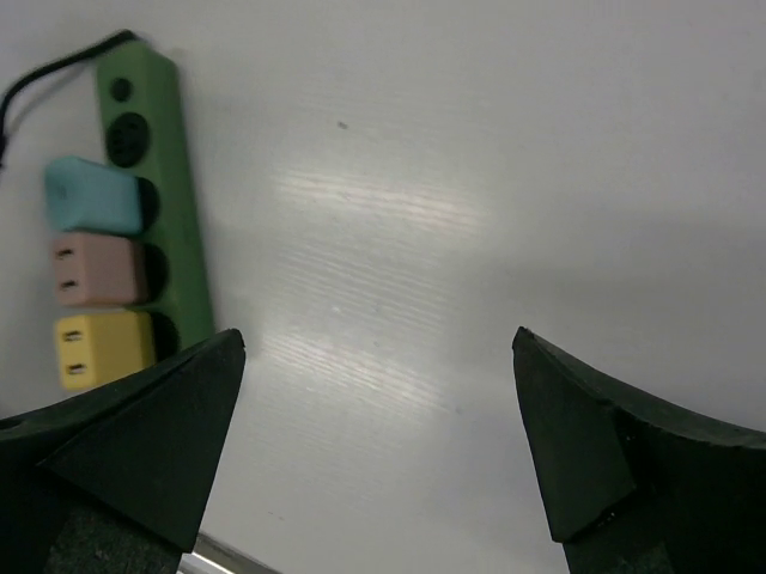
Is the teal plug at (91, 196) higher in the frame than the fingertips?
yes
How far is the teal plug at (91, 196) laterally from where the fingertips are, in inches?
left: 6.6 inches
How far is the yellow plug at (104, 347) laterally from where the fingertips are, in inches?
left: 6.0 inches
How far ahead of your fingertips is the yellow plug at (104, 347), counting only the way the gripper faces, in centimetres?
approximately 5.3 centimetres
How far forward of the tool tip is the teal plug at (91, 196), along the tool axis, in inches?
approximately 5.0 inches
